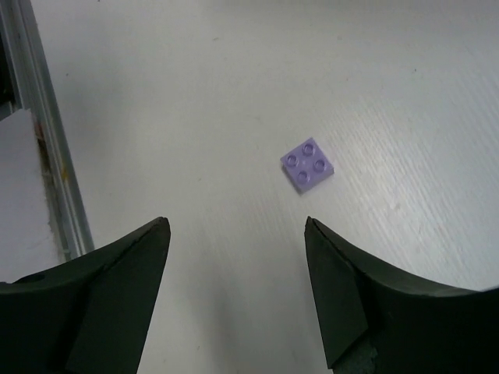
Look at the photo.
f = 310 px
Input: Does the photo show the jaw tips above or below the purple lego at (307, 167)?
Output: Below
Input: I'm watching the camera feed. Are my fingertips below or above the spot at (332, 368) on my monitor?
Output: Above
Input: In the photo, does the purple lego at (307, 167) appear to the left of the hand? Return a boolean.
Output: False
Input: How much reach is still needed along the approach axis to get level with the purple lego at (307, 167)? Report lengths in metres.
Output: 0.087 m
